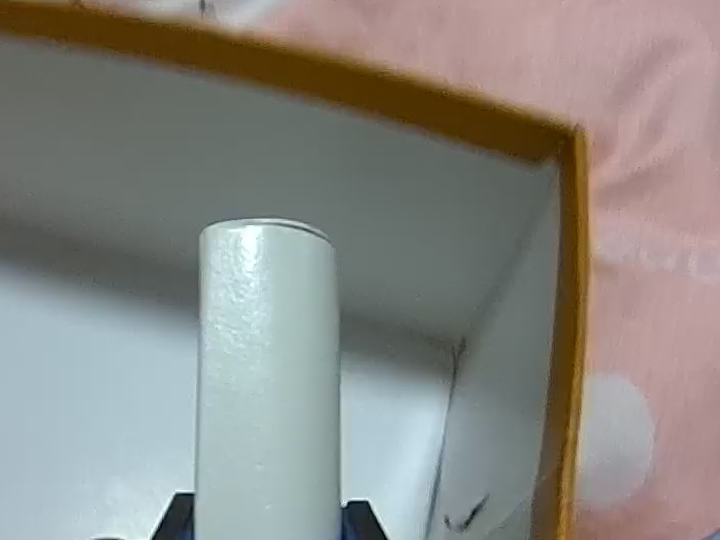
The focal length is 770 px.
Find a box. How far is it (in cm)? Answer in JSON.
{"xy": [6, 176], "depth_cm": 26.0}
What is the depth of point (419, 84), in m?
0.189
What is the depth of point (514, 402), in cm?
19.0
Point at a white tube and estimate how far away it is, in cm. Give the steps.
Location: (266, 374)
Endpoints: (196, 463), (340, 463)
Size in pixels = 340 − 196 = 144 px
Real size ≈ 2.4 cm
Depth = focal length × real size ÷ size in pixels = 770 × 2.4 ÷ 144 = 12.8 cm
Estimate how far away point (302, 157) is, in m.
0.219
